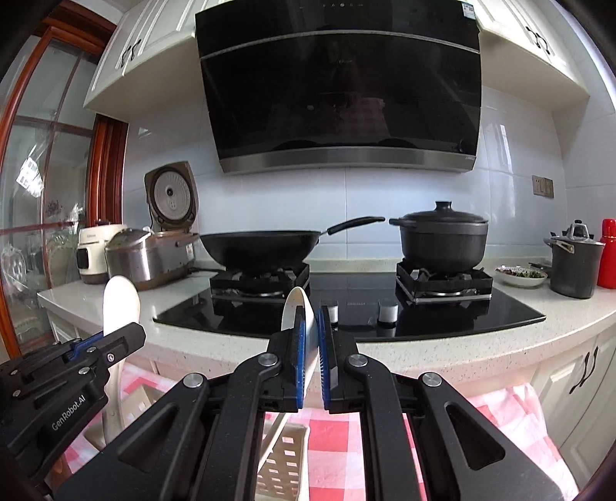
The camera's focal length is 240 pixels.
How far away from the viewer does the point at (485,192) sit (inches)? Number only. 29.2
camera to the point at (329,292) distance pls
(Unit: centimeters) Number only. 58.4
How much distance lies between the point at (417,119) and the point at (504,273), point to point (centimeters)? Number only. 55.0
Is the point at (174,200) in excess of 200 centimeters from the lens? no
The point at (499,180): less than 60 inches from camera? yes
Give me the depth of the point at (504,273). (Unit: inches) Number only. 21.9
